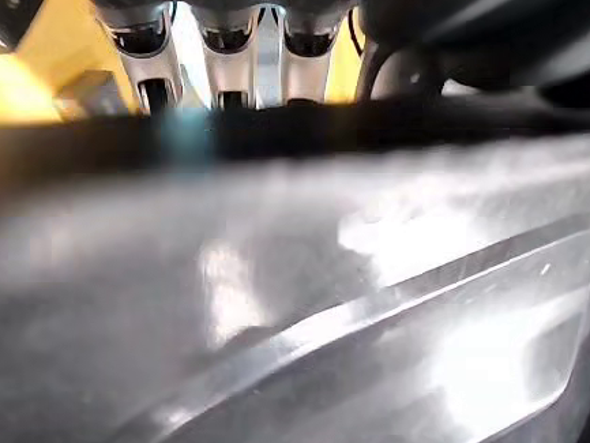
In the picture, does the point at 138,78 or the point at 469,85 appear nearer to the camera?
the point at 469,85

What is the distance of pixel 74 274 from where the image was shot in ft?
0.191

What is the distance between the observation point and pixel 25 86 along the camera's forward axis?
565 millimetres

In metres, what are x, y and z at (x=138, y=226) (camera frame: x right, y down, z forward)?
(-0.023, 0.001, 0.060)

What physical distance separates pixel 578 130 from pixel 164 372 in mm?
77

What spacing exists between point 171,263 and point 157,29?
2.75 inches

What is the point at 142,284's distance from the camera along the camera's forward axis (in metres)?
0.063

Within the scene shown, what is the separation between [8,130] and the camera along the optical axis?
5.7 cm

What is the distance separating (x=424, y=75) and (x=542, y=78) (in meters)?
0.017

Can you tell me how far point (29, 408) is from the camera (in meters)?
0.060

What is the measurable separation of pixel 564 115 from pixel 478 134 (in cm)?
1.2

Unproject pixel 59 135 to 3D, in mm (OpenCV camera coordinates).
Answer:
(-35, -13, 58)

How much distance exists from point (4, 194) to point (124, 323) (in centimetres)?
2.6

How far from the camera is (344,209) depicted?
0.073 m

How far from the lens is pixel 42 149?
57 millimetres

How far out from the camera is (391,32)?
0.064 m

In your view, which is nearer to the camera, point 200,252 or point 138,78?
point 200,252

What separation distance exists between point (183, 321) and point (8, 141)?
1.48 inches

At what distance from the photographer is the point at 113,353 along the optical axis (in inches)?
2.49

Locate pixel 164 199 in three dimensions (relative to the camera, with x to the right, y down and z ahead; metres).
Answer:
(-0.020, -0.003, 0.060)

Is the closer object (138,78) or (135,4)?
(135,4)
